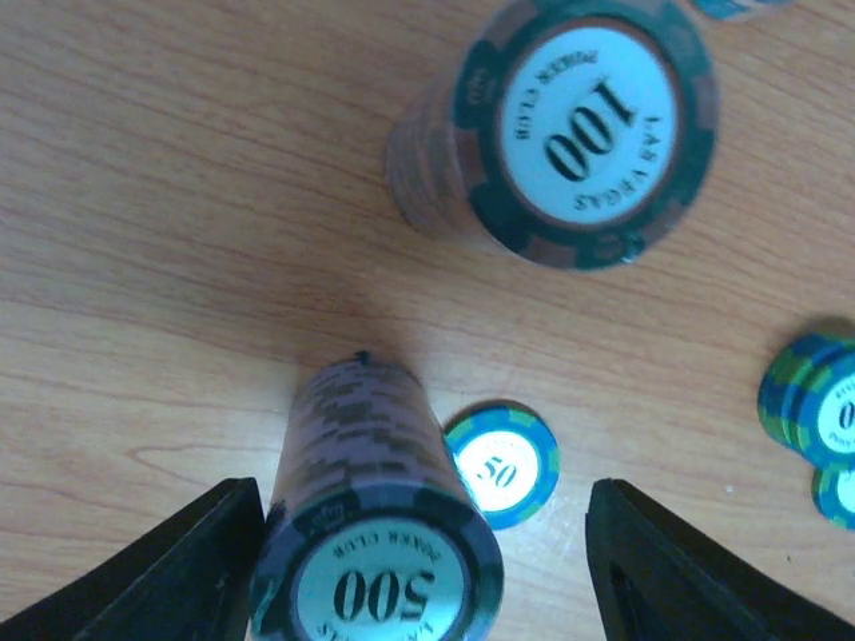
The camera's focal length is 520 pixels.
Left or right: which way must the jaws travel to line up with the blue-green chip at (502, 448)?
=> right
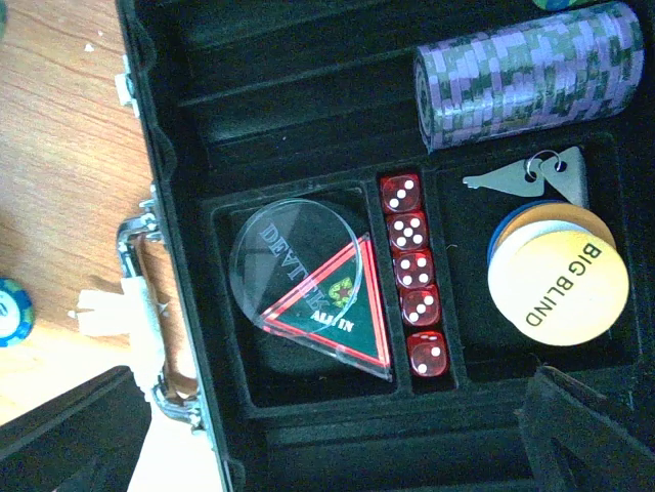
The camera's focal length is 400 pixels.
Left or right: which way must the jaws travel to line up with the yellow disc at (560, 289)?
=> right
